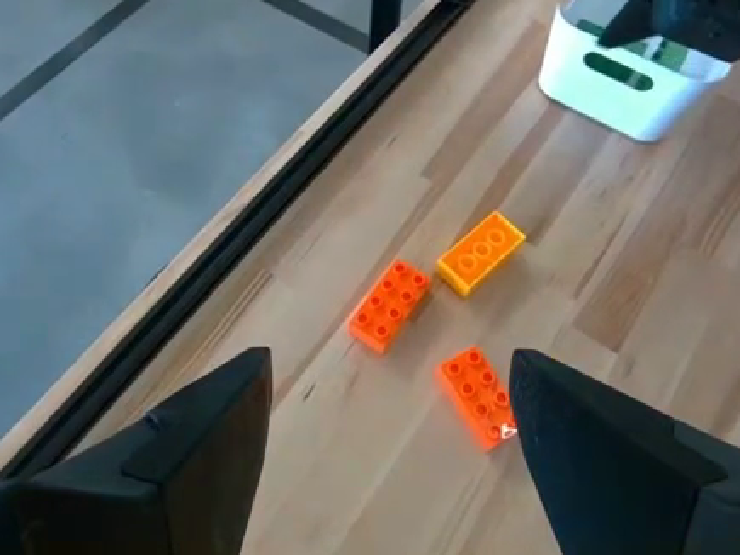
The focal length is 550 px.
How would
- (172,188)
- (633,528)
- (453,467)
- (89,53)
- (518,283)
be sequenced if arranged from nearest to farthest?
(633,528)
(453,467)
(518,283)
(172,188)
(89,53)

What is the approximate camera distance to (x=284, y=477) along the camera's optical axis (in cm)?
36.6

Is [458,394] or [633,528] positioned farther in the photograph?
[458,394]

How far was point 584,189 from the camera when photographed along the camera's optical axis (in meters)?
0.469

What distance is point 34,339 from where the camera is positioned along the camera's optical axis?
1.280 m

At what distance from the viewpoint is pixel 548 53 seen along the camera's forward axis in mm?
482

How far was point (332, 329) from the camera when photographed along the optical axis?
41.1 centimetres

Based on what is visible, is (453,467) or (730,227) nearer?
(453,467)

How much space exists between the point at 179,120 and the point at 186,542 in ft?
5.456

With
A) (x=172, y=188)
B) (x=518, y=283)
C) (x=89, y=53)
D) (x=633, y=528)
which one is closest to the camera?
(x=633, y=528)

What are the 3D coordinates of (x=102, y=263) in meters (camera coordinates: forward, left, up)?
(1.366, 0.677, 0.037)

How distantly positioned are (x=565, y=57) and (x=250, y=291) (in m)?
0.325

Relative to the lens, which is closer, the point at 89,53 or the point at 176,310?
the point at 176,310

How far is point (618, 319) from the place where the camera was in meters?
0.419

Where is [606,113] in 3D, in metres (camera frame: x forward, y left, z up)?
(0.485, -0.205, 0.143)

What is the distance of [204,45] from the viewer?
1.692 metres

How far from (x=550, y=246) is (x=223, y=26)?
162.0cm

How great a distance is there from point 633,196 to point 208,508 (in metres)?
0.475

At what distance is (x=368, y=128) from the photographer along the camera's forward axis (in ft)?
1.618

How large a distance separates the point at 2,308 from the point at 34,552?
154.7cm

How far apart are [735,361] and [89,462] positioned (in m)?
0.457

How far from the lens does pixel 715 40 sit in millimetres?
359

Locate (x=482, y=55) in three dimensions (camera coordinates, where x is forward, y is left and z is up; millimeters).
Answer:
(532, -107, 213)
